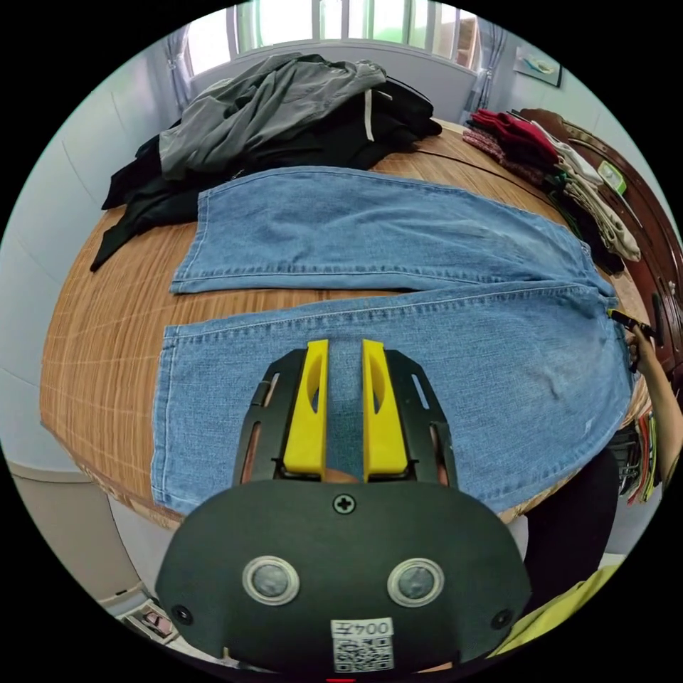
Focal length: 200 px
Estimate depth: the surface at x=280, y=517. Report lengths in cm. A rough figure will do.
Approximately 4 centimetres.

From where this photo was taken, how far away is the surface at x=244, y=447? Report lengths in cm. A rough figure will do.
That's 7 centimetres.

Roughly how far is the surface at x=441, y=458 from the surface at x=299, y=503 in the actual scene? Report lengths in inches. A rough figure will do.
roughly 2 inches

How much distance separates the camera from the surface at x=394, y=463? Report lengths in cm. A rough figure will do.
About 6 centimetres from the camera.

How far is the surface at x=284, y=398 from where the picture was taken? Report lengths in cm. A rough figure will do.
Estimated at 8 centimetres.

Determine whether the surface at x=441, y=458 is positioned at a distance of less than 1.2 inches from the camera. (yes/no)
No

